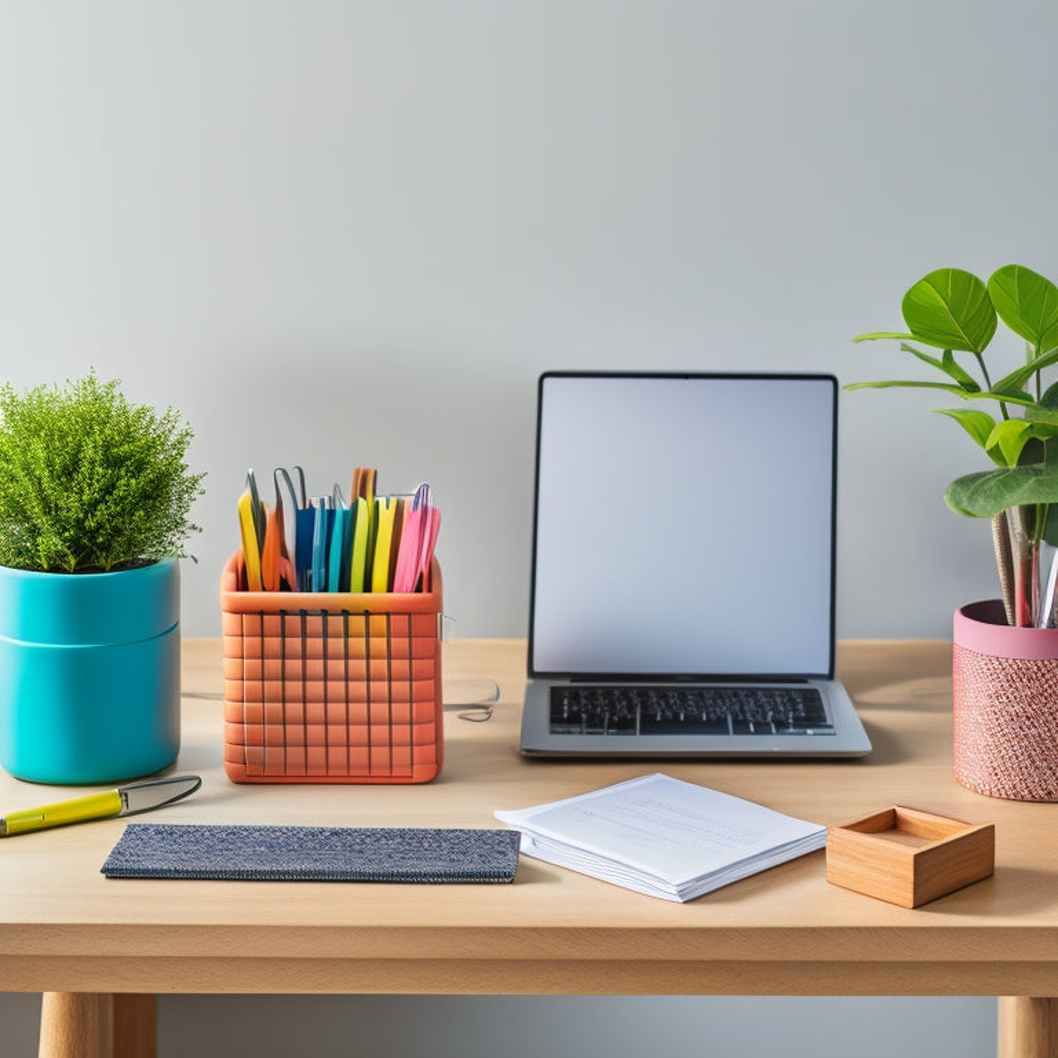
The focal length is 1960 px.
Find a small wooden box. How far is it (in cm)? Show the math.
Pixel: (908, 856)
Endpoints: (827, 857), (995, 853)
Span in pixels = √((995 − 827)² + (857 − 853)²) = 168 px
True span ≈ 11.6 cm
Distance = focal length × true span / span in pixels = 1960 × 11.6 / 168 = 135.3 cm
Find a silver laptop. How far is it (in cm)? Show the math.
Pixel: (686, 568)
Endpoints: (681, 375), (692, 755)
Span in pixels = √((692 − 681)² + (755 − 375)²) = 380 px
True span ≈ 35.1 cm
Distance = focal length × true span / span in pixels = 1960 × 35.1 / 380 = 181.0 cm
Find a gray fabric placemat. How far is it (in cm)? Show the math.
Pixel: (313, 856)
Endpoints: (110, 852), (515, 856)
Span in pixels = √((515 − 110)² + (856 − 852)²) = 405 px
True span ≈ 28.9 cm
Distance = focal length × true span / span in pixels = 1960 × 28.9 / 405 = 139.9 cm
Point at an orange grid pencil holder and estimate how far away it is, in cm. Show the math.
Pixel: (331, 685)
Endpoints: (223, 666), (441, 704)
Span in pixels = √((441 − 223)² + (704 − 666)²) = 221 px
True span ≈ 17.4 cm
Distance = focal length × true span / span in pixels = 1960 × 17.4 / 221 = 154.3 cm
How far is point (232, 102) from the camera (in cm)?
188.5
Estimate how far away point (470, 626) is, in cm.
197.7
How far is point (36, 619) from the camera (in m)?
1.529
